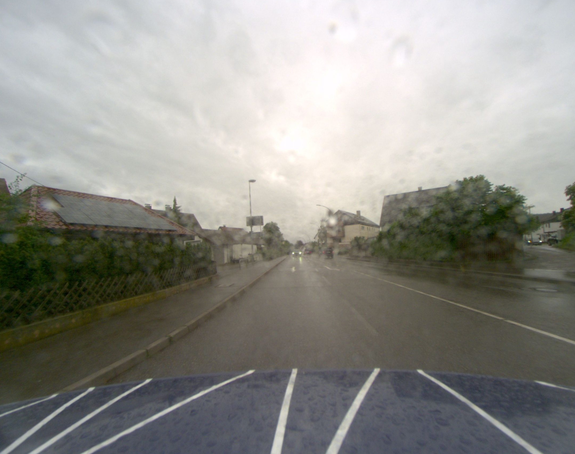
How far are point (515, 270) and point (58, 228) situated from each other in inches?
819

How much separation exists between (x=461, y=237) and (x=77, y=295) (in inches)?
730

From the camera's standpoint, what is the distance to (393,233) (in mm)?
22931

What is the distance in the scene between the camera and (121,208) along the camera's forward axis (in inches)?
581

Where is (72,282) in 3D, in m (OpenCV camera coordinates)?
(-4.45, 1.18, 5.14)

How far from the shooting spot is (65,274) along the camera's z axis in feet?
16.7

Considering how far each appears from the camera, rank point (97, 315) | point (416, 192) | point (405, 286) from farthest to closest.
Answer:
point (416, 192)
point (405, 286)
point (97, 315)

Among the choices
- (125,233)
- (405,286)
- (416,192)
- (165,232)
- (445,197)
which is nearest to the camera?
(405,286)

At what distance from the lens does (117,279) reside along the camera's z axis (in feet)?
20.3

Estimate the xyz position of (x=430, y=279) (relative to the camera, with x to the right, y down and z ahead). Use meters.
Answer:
(10.55, 3.93, 17.28)

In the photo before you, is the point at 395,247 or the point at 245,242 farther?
the point at 245,242

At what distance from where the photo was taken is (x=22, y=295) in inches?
171

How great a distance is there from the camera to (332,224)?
64.5 metres

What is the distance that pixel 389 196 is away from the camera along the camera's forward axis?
36.2 m

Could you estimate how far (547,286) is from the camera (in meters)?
8.13

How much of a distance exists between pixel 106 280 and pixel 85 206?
31.0ft

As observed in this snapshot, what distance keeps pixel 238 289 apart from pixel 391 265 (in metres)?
14.2

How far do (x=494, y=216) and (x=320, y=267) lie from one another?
11369mm

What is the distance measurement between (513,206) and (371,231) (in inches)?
2189

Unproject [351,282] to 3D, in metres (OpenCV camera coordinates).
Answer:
(3.00, 2.58, 11.00)

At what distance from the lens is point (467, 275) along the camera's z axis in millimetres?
11691

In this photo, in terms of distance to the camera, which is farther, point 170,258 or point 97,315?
point 170,258

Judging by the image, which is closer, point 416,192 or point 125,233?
point 125,233
